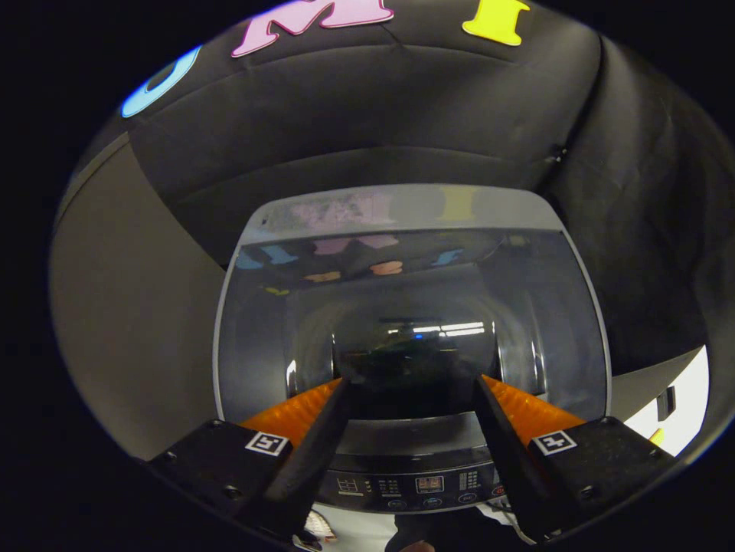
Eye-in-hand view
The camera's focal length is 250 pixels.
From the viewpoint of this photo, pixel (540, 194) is 63.8cm away.
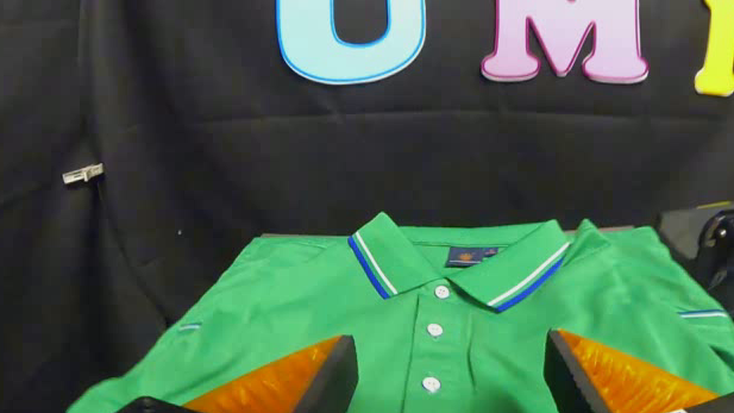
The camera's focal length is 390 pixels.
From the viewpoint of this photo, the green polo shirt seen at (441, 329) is 22.6cm away.
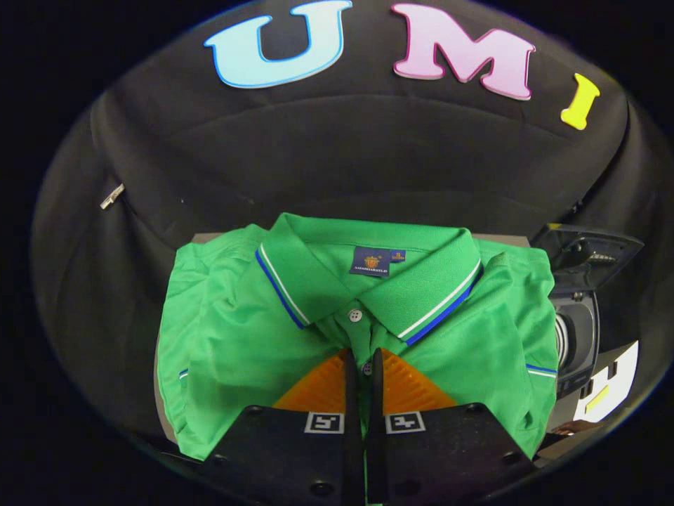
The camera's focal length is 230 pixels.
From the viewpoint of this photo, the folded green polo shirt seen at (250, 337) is 15.5cm away.
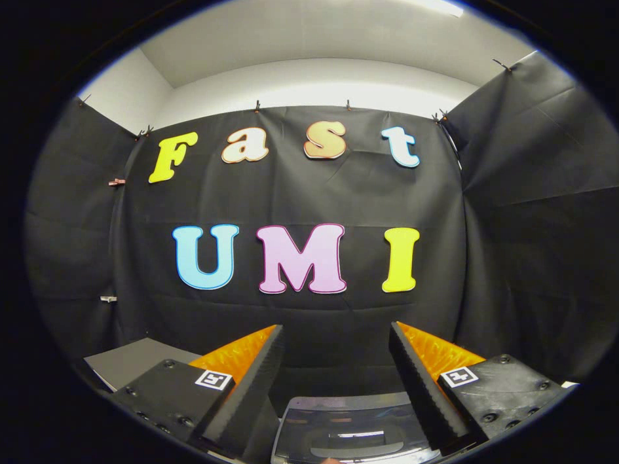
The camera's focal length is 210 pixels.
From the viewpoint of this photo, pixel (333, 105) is 96.8cm away.
